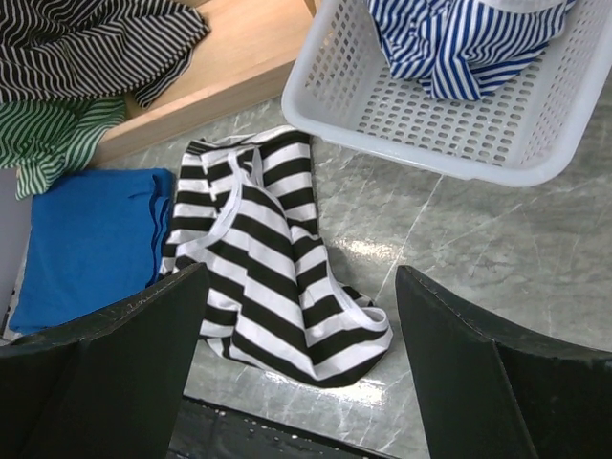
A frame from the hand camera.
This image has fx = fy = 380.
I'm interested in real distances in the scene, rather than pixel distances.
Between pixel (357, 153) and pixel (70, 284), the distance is 457 millimetres.
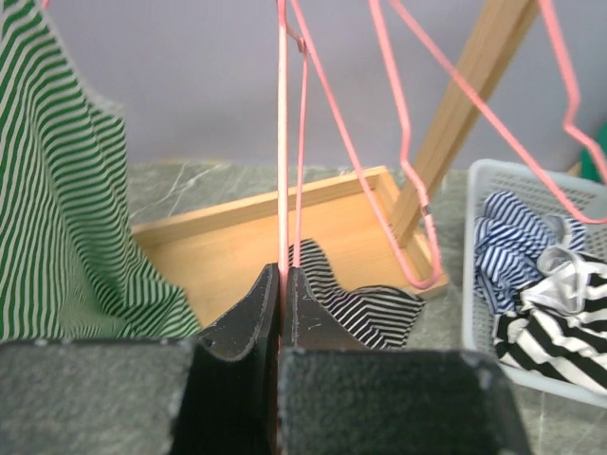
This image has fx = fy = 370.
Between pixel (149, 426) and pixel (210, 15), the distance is 564 millimetres.
